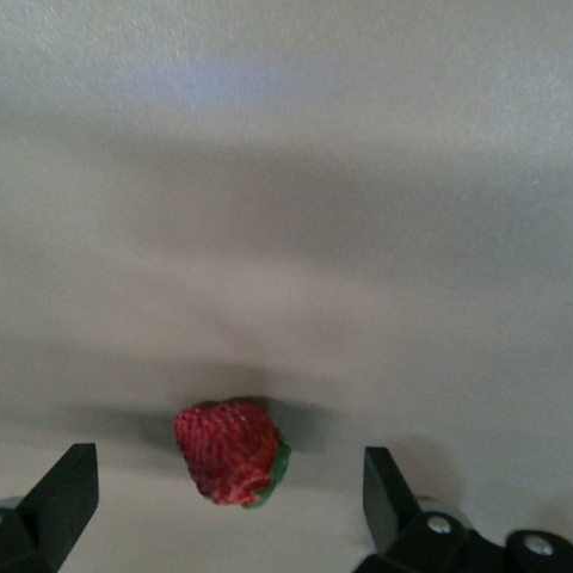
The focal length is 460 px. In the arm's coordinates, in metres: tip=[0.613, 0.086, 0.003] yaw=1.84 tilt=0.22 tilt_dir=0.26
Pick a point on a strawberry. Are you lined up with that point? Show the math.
Strawberry: pixel (230, 451)
Going straight down, the gripper lands at: (235, 456)
Gap right in the picture ≈ 0.000 m
Gap up in the picture ≈ 0.016 m
Picture right, in the arm's axes = (cos(yaw), sin(yaw)) = (cos(1.84), sin(1.84)) = (-0.266, 0.964)
Picture up, in the arm's axes = (-sin(yaw), cos(yaw)) = (-0.964, -0.266)
Move = gap right × picture right + gap up × picture up = 0.000 × (-0.266, 0.964) + 0.016 × (-0.964, -0.266) = (-0.015, -0.004) m
Target = tip + move = (0.613, 0.086) + (-0.015, -0.004) = (0.598, 0.082) m
Length of the move = √((-0.015)² + (-0.004)²) = 0.016 m
Lined up (within 0.02 m)? 0.016 < 0.02, so yes
